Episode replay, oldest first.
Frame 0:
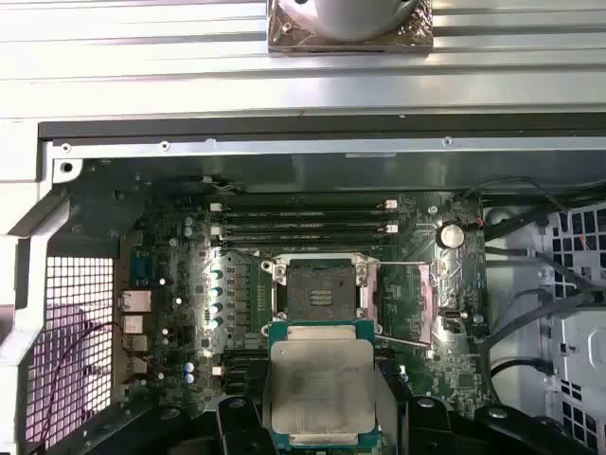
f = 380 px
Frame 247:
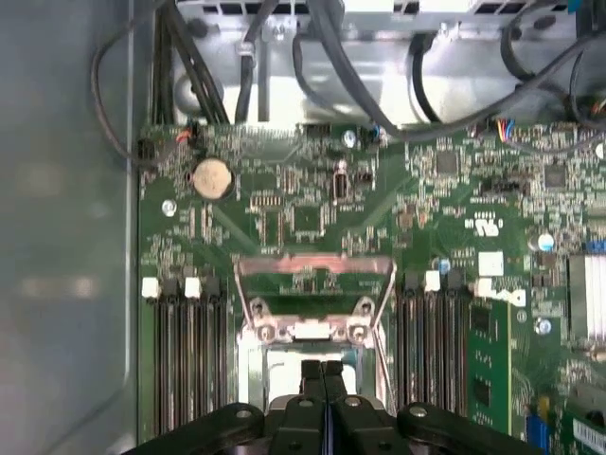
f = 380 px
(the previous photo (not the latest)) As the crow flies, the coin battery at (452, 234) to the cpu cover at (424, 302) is 63 millimetres.
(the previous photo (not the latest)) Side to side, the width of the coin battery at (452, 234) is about 24 millimetres.
